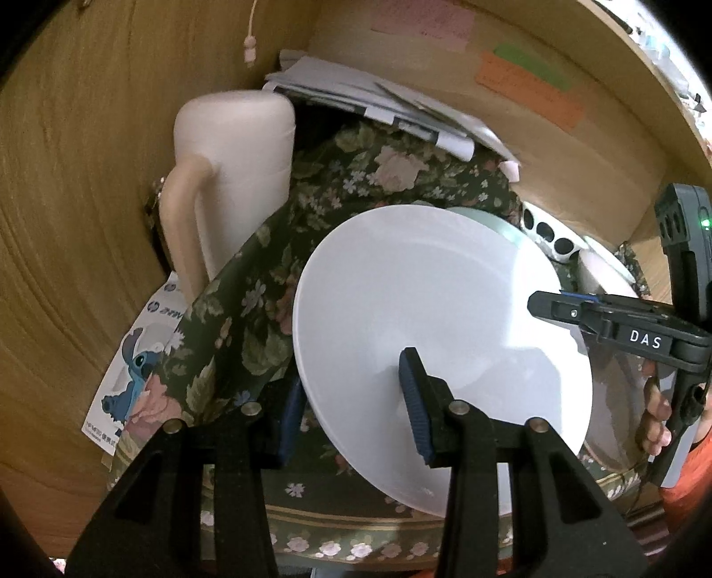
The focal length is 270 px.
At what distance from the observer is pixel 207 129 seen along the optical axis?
11.2 centimetres

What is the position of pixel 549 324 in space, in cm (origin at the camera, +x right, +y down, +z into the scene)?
(13.9, 2.7, 15.9)

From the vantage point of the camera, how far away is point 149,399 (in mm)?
94

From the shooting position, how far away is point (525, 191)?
414mm

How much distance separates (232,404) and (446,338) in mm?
139

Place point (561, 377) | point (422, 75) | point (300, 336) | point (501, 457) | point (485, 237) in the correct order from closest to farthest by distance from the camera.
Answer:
point (501, 457), point (300, 336), point (561, 377), point (485, 237), point (422, 75)

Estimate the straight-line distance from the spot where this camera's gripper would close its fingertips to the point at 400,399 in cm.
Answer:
3.0

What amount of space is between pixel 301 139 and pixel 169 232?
20.2 cm

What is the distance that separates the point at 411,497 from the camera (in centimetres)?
7.6

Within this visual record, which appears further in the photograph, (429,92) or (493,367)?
(429,92)

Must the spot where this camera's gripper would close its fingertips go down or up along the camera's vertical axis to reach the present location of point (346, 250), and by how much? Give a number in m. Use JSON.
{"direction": "up", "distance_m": 0.055}

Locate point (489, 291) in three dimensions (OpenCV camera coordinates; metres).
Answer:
(0.093, 0.003, 0.174)

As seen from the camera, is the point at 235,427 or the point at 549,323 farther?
the point at 549,323

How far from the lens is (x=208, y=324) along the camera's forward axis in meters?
0.123

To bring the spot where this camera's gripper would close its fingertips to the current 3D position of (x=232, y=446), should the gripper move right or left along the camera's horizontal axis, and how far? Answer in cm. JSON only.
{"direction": "left", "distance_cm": 3.3}

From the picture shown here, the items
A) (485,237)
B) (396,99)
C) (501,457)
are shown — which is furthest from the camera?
(396,99)

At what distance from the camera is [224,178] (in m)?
0.133

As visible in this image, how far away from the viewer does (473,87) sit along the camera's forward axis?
0.308m

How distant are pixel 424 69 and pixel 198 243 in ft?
1.302

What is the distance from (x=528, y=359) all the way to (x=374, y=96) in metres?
0.257

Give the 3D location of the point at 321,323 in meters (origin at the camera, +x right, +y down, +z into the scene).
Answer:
(-0.015, 0.016, 0.121)

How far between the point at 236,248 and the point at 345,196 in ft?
0.540

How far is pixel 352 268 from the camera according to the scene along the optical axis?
149mm

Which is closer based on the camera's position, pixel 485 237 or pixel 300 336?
pixel 300 336

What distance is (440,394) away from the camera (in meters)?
0.087

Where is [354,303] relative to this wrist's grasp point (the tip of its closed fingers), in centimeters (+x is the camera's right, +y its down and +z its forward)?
(0.0, -2.6, 1.0)

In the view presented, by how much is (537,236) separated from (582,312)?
0.893 feet
